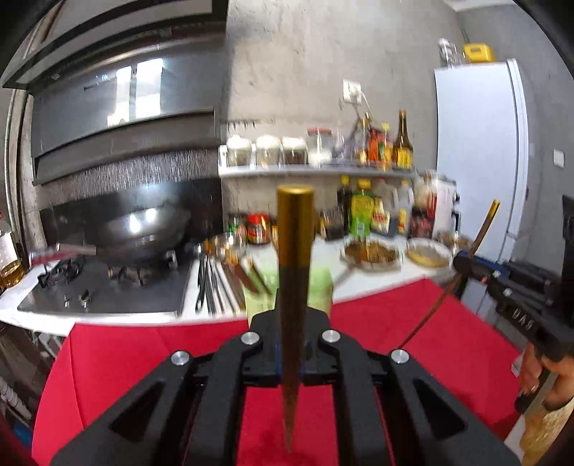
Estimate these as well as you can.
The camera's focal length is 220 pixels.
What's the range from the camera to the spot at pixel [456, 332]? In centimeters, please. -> 35.7 centimeters
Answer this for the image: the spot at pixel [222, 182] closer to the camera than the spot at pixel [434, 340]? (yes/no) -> no
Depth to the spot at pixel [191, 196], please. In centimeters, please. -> 73.8 centimeters
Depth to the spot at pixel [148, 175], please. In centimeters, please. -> 66.4 centimeters
